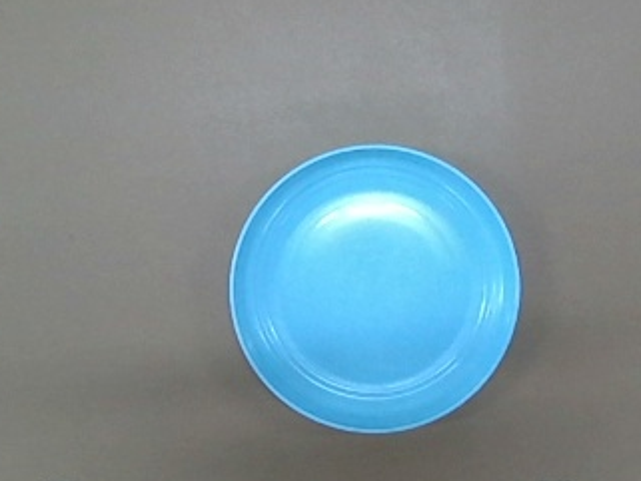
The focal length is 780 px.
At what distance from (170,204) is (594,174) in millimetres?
302

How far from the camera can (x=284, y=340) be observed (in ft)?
1.780

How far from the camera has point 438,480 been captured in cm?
55.9

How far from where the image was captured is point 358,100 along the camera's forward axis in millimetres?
545

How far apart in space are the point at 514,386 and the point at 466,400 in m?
0.046

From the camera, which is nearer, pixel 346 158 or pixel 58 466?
pixel 346 158

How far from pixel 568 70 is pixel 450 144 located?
99 mm

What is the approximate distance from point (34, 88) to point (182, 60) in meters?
0.107

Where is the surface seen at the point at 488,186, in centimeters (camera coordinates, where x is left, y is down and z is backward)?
(-12.0, -3.9, -54.5)

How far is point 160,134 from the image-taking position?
1.810 feet

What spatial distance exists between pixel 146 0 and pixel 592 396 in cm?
42.4

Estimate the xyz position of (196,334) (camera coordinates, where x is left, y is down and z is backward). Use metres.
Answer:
(0.087, 0.066, -0.559)

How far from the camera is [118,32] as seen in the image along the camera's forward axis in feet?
1.800

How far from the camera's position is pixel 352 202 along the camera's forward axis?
0.540 meters

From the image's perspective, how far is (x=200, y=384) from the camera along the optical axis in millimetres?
562

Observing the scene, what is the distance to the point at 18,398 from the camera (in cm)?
56.8

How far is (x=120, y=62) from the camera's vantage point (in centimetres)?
55.0

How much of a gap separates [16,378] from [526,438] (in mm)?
367

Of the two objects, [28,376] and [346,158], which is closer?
[346,158]

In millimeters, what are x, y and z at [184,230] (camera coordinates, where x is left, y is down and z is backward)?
(95, -8, -555)
